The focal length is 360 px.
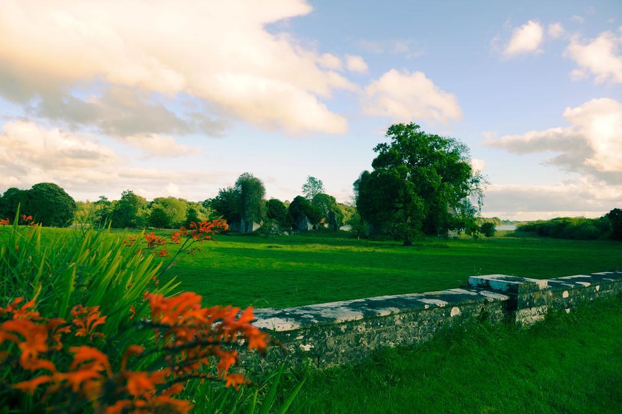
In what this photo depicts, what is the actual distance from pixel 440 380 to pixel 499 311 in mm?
2273

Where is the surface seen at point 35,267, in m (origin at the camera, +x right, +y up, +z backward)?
(-1.73, -0.38, -2.25)

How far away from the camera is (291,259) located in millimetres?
19571

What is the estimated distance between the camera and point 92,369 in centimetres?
97

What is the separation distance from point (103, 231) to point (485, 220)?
67835 mm

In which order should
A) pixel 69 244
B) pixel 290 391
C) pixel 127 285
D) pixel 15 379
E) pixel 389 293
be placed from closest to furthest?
pixel 15 379
pixel 127 285
pixel 69 244
pixel 290 391
pixel 389 293

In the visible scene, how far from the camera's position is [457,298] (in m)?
5.17

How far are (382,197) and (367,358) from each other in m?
26.8

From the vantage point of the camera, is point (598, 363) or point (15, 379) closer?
point (15, 379)

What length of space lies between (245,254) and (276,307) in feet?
43.5

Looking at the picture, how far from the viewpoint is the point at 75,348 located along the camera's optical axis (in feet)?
3.20

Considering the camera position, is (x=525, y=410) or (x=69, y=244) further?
(x=525, y=410)

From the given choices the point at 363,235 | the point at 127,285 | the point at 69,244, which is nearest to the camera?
the point at 127,285

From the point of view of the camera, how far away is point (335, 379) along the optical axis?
3690 millimetres

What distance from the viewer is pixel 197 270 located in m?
14.4

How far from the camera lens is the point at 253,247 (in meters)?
26.3

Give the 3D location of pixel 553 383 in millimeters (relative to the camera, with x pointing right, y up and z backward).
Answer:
(2827, -2057, -4222)

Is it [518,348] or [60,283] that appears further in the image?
[518,348]

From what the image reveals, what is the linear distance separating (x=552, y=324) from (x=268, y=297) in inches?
245

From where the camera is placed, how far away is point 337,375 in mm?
3747

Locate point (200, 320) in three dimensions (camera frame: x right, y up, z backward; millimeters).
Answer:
(-341, -350, -1106)

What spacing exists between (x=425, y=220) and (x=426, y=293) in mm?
29550

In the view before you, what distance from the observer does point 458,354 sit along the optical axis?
15.0 feet
